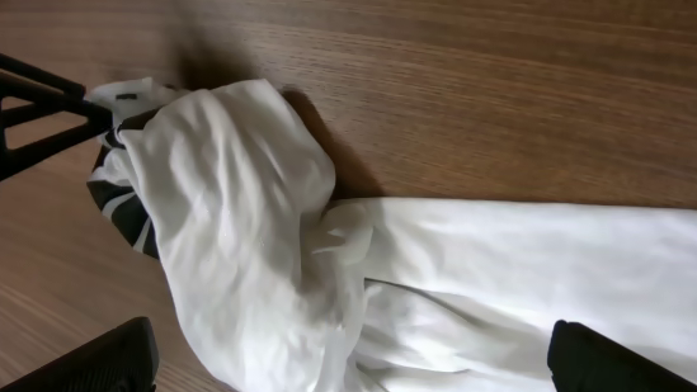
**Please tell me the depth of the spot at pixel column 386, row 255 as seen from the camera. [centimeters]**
Around 26.1 cm.

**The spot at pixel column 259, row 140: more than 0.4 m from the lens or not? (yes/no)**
No.

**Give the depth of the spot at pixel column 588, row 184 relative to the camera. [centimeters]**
Around 21.3 cm.

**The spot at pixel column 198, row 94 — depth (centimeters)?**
Around 25.8 cm.

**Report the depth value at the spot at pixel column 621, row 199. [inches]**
Around 8.2 in.

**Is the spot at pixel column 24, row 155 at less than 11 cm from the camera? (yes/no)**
No.

